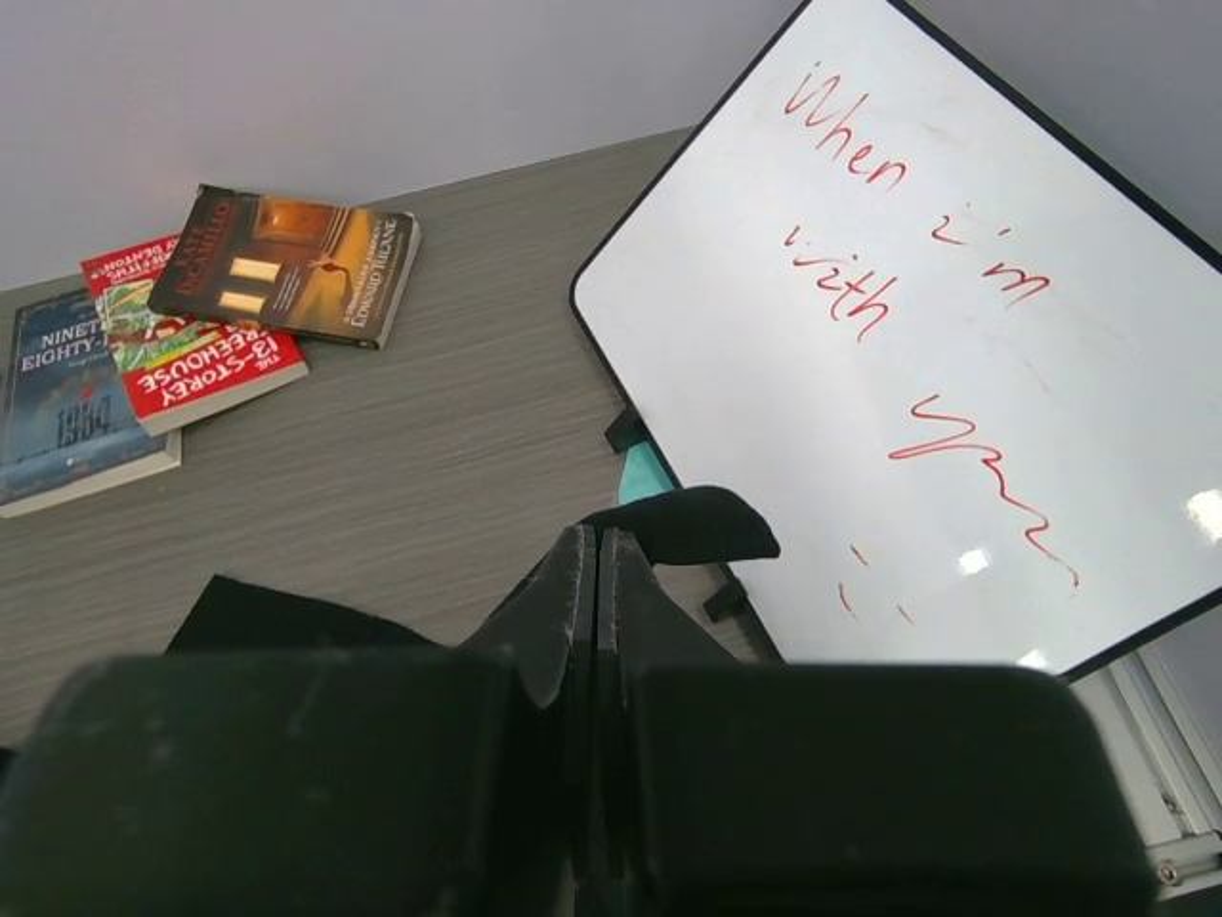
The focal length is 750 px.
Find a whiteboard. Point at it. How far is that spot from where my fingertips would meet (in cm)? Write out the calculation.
Where the fingertips would meet: pixel (599, 548), depth ≈ 14.9 cm
Whiteboard: pixel (881, 316), depth ≈ 42.7 cm
Ahead = object depth - fingertip depth = 42.7 - 14.9 = 27.8 cm
Right of the fingertips ≈ 15.6 cm
Down from the fingertips ≈ -9.9 cm
Distance = √(ahead² + right² + down²) = √(27.8² + 15.6² + (-9.9)²) = 33.4 cm
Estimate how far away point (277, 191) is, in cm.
67.9
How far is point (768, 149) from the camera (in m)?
0.49
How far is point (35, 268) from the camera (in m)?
0.69
